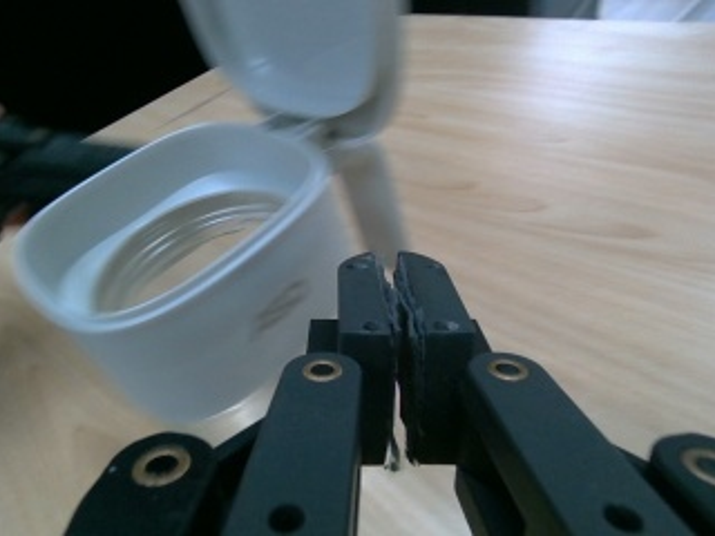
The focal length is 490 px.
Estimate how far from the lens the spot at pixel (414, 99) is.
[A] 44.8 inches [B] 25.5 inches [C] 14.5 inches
C
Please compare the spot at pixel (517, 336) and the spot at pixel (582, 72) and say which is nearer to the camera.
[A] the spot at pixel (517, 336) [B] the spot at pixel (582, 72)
A
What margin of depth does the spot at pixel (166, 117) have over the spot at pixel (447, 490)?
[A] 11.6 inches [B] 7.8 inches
A
